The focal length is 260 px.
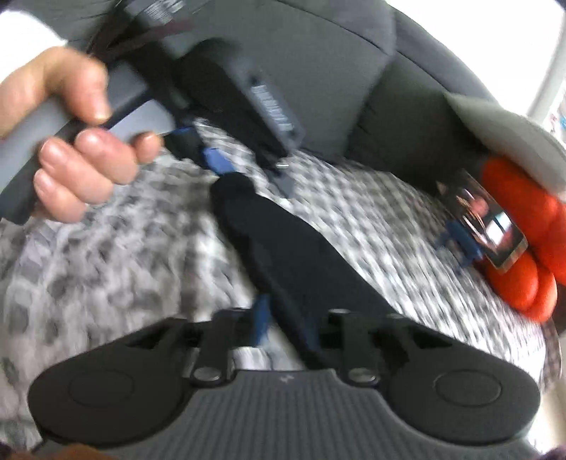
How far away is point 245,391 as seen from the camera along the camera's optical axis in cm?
4.9

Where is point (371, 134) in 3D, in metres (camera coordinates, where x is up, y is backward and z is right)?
(0.208, -0.500, 0.182)

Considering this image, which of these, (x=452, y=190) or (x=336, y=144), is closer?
(x=452, y=190)

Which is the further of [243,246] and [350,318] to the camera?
[243,246]

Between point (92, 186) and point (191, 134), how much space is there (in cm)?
10.2

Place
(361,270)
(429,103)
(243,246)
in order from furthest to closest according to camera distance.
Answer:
(429,103), (361,270), (243,246)

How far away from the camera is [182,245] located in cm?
18.8

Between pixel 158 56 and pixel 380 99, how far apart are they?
0.490 m

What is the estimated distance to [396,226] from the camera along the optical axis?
0.360 metres

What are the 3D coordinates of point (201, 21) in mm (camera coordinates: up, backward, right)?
(352, -310, -136)

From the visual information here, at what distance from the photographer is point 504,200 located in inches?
14.01

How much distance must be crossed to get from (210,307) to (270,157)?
0.105 m

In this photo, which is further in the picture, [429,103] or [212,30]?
[429,103]

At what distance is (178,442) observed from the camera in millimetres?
33

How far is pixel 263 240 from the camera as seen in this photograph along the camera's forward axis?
218 millimetres

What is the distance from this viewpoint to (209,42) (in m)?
0.101

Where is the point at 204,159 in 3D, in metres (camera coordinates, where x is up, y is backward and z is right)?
(0.064, -0.210, -0.067)

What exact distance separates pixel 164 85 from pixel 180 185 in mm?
140

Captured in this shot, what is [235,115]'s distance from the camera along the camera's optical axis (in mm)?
139

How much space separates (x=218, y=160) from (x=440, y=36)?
873mm

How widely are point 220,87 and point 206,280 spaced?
0.395 ft

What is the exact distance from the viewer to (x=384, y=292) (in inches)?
9.77

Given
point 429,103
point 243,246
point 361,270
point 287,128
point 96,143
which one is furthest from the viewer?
point 429,103
